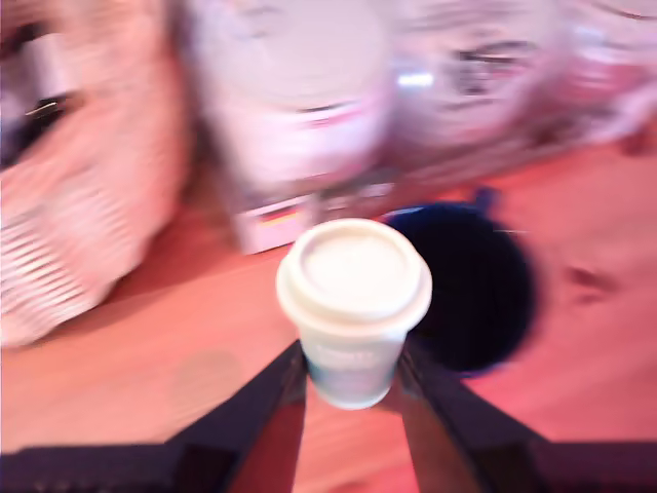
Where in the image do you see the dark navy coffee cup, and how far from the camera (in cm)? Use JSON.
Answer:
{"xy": [482, 298], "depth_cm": 23.6}

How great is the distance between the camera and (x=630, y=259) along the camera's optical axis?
0.300 m

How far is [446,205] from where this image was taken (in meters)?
0.206

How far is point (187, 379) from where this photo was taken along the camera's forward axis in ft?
0.836

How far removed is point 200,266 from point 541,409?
211 millimetres

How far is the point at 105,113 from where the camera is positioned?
0.652 feet

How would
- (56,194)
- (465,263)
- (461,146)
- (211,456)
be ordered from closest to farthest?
1. (211,456)
2. (56,194)
3. (465,263)
4. (461,146)

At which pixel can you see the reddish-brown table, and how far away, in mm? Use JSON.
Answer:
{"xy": [155, 350], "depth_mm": 262}

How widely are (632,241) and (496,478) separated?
0.984 feet

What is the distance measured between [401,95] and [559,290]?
15.5cm

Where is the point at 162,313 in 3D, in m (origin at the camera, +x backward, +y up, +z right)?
(-0.272, -0.039, -0.096)

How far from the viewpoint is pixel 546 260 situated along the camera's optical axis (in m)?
0.297

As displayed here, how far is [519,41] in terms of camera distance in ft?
0.752

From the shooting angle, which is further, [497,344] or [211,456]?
[497,344]

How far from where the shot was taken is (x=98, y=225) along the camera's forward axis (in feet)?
0.726

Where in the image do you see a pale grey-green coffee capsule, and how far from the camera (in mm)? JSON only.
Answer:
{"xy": [351, 298], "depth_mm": 92}

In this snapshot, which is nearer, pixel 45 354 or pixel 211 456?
pixel 211 456

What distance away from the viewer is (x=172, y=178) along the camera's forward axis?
266 millimetres

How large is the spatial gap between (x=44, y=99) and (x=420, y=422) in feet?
0.881

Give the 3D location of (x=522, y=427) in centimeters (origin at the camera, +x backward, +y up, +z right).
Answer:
(-8.4, -3.2, 3.5)
